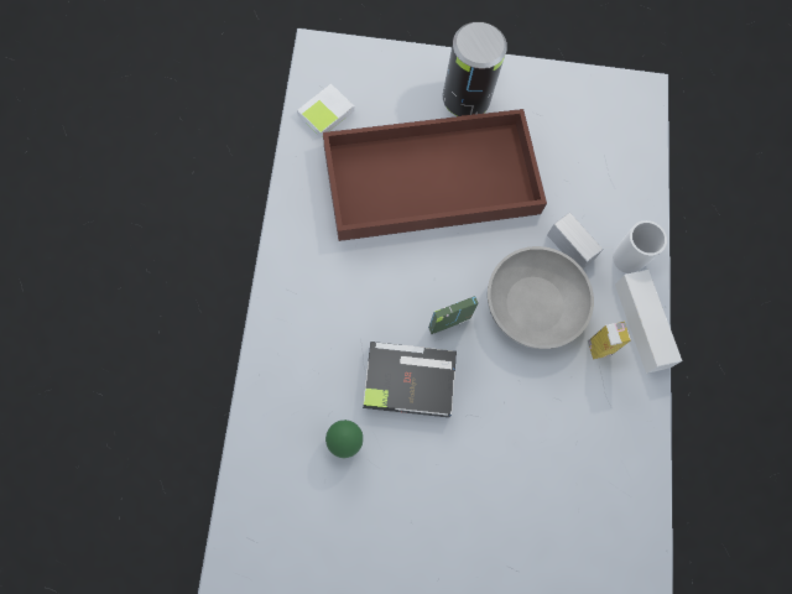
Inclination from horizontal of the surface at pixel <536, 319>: 0 degrees
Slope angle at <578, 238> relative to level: 1 degree
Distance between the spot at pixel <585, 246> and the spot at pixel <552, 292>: 6.9 cm
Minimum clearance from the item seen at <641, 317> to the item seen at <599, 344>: 3.4 cm
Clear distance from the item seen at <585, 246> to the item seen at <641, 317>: 4.0 cm
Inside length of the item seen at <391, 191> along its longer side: 25.2 cm
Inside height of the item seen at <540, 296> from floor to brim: 3.0 cm
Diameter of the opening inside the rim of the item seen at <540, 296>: 12.2 cm
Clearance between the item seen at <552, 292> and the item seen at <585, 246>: 1.0 cm
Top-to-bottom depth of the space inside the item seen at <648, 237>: 6.8 cm
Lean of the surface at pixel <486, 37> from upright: 90 degrees
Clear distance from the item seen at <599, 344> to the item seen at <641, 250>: 8.9 cm
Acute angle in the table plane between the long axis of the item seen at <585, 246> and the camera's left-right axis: 52 degrees
